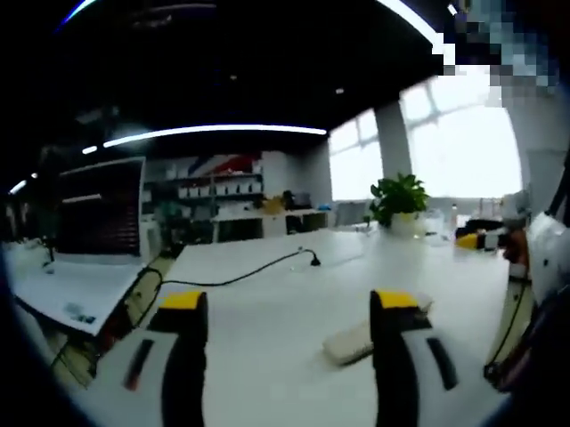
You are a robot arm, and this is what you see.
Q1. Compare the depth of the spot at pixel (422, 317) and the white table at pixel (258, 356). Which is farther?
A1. white table at pixel (258, 356)

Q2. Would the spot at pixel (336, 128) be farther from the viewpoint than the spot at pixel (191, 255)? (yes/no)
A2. Yes.

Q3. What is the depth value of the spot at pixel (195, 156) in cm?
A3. 456.3

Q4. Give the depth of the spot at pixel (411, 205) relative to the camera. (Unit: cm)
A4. 89.0

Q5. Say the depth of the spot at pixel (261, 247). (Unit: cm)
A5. 90.1

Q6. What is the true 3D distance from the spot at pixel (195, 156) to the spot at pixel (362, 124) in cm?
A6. 431.2

